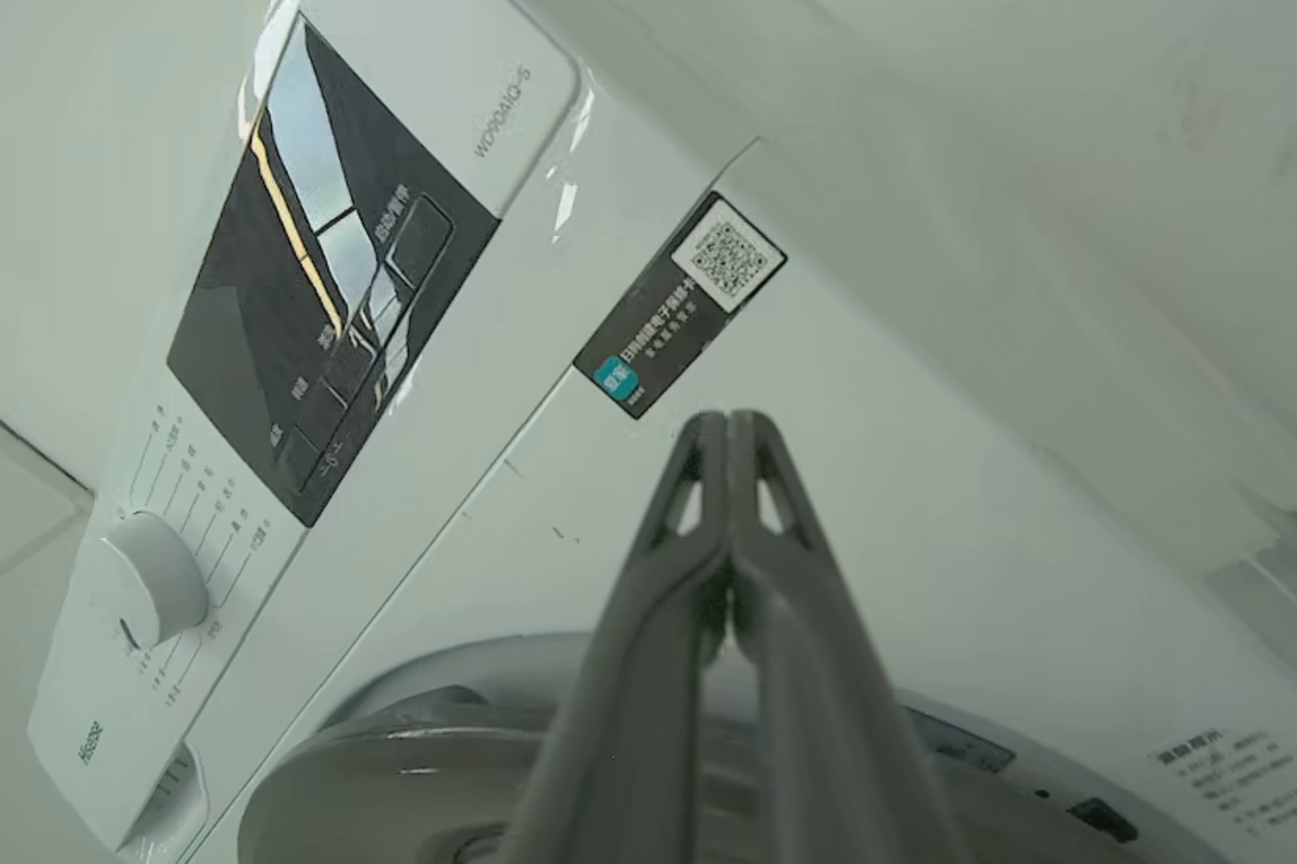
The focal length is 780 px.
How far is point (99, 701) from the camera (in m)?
0.405
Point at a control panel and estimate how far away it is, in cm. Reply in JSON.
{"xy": [332, 290], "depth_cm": 23.5}
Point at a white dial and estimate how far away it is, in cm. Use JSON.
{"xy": [150, 579], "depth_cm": 30.7}
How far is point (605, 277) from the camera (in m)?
0.203
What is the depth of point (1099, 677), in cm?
22.3
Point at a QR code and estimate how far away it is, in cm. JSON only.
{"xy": [729, 258], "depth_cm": 19.2}
